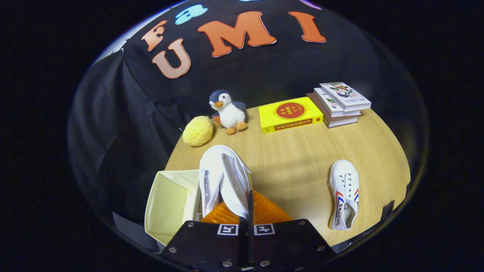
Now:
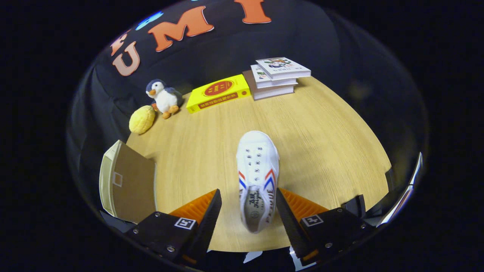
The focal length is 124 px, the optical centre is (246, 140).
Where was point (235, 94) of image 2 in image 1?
[310, 120]
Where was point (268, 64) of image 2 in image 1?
[335, 92]
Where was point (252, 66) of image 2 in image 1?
[317, 90]
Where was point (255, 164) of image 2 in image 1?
[348, 186]
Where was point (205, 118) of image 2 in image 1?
[283, 141]
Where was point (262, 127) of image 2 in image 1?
[341, 155]
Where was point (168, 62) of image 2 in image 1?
[226, 72]
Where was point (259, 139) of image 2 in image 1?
[347, 167]
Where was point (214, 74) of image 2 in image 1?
[273, 92]
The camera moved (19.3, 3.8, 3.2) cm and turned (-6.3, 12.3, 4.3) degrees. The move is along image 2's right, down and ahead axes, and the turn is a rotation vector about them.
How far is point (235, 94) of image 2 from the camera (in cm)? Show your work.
Match in image 1: (310, 120)
Lens distortion: too large to triangulate
Depth by eye: about 44.6 cm
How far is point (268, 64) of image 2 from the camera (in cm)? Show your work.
Match in image 1: (335, 92)
Lens distortion: too large to triangulate
Depth by eye: about 43.5 cm
